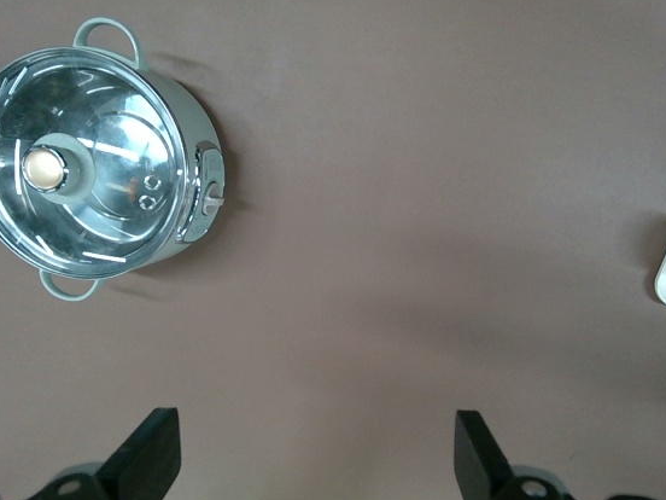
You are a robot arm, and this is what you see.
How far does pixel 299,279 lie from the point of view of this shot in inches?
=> 25.5 inches
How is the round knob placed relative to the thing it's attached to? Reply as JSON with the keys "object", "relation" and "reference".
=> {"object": "round knob", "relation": "on", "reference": "glass lid"}
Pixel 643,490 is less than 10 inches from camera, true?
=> no
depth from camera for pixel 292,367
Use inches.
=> 26.4 inches
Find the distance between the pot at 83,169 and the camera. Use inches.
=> 18.6 inches
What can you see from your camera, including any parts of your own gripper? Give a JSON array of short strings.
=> ["electric pot with a glass lid", "two black gripper fingers", "white object at the right edge", "plain brownish surface"]
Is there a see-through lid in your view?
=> Yes, there is.
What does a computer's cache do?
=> It keeps frequently used data close at hand so that it can be reached more quickly.
